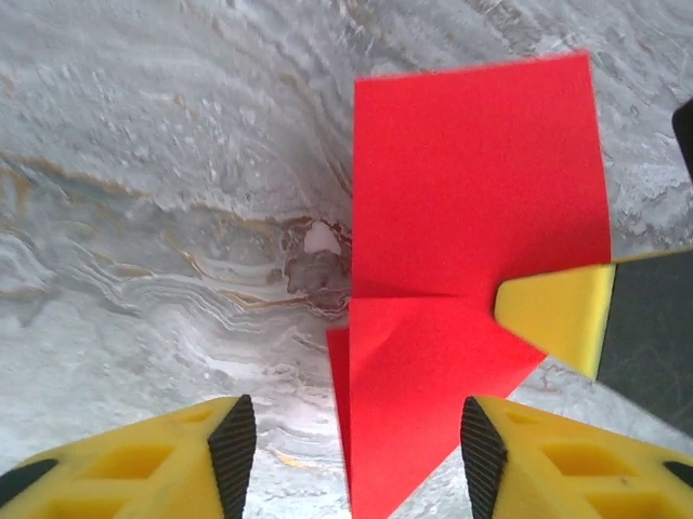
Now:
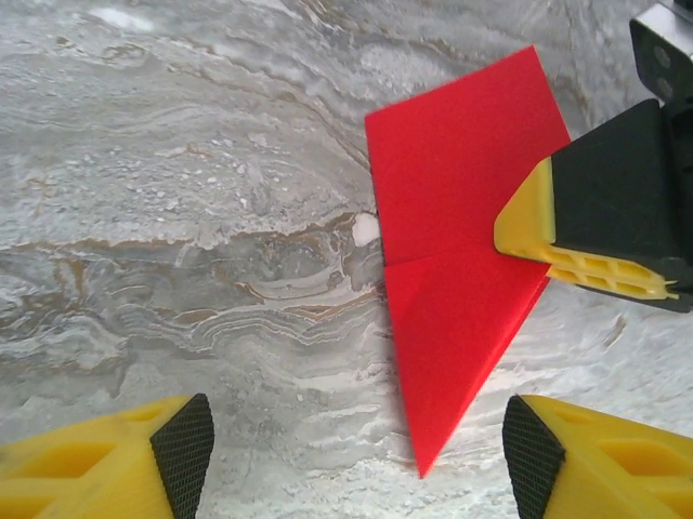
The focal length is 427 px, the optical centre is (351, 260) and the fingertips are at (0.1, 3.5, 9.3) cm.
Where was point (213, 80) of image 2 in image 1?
[223, 35]
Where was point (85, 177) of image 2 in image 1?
[55, 89]
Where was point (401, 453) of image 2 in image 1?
[280, 448]
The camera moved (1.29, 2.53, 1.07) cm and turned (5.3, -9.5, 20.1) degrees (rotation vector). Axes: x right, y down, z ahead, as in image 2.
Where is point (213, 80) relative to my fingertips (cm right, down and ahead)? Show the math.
Match in image 1: (223, 35)
Lens distortion: small
With the camera's turn undone = (223, 35) rotated by (-5.3, 9.5, -20.1) degrees = (243, 132)
Shift in y = 132 - 80 = 52 px
Pixels from centre = 132 - 260 = -128 px
Depth = (focal length × move down - pixels from centre × move ahead) / shift = (427 × 2.53 - (-128) × 1.07) / 52 = (1080.31 - (-136.96)) / 52 = 1217.27 / 52 = 23.4 cm
Right of the camera = (x - centre x) × depth / focal length = (213 - 351) × 23.4 / 427 = -7.6 cm
Down from the camera = (y - centre y) × depth / focal length = (80 - 260) × 23.4 / 427 = -9.9 cm
From the fingertips = (right, down, depth) - fingertips = (-7.6, -9.9, 23.4) - (0.1, 3.5, 9.3) = (-7.7, -13.4, 14.1) cm
Between the fingers? no
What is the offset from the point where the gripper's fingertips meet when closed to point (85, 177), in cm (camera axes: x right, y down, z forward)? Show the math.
Match in image 1: (55, 89)
Lens distortion: small
With the camera's turn undone = (55, 89) rotated by (-5.3, 9.5, -20.1) degrees = (125, 233)
Shift in y = 233 - 177 = 56 px
Pixels from centre = 233 - 260 = -27 px
Depth = (focal length × move down - pixels from centre × move ahead) / shift = (427 × 2.53 - (-27) × 1.07) / 56 = (1080.31 - (-28.89)) / 56 = 1109.2 / 56 = 19.8 cm
Right of the camera ≈ -12.6 cm
Down from the camera ≈ -3.9 cm
From the fingertips = (right, down, depth) - fingertips = (-12.6, -3.9, 19.8) - (0.1, 3.5, 9.3) = (-12.7, -7.4, 10.5) cm
Between the fingers? no
